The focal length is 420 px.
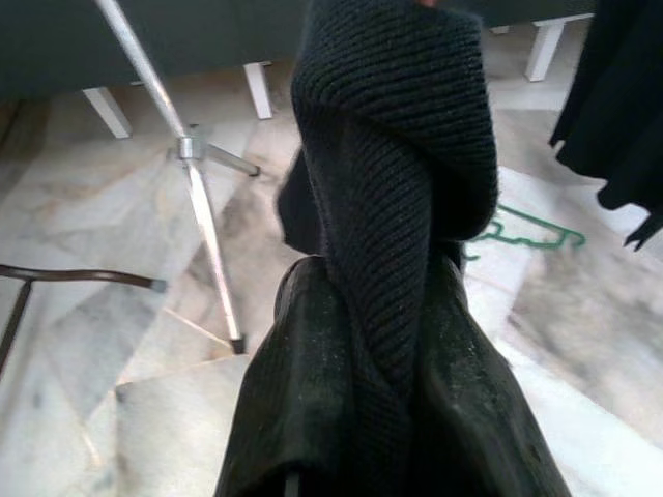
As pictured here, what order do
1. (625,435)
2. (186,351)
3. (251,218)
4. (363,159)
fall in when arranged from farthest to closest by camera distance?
(251,218) → (186,351) → (625,435) → (363,159)

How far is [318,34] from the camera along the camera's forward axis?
0.213 ft

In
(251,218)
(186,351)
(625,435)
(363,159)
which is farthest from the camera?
(251,218)

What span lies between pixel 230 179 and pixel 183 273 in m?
0.265

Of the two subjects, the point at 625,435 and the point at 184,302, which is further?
the point at 184,302

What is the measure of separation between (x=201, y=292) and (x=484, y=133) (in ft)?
2.752

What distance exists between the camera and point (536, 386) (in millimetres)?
691

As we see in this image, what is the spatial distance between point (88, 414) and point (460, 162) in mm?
863

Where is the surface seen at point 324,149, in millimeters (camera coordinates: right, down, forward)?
(-2, -15, 66)

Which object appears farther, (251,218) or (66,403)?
(251,218)

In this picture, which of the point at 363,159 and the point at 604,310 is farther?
the point at 604,310

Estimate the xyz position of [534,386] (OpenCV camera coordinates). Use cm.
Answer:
(32.7, 23.2, 69.2)

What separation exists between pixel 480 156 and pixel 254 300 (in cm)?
79.0

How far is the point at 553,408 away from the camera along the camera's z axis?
0.670 meters

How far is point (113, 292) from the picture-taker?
0.855 meters

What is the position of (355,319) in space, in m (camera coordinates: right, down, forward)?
(0.003, 0.011, 0.061)

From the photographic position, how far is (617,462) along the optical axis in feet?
2.044

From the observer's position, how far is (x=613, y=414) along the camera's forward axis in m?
0.658

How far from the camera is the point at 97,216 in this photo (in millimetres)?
968

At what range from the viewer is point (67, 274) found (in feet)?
2.517

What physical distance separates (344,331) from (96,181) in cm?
115.7

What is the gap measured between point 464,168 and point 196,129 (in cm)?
65.7

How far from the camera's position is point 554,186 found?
0.914 m
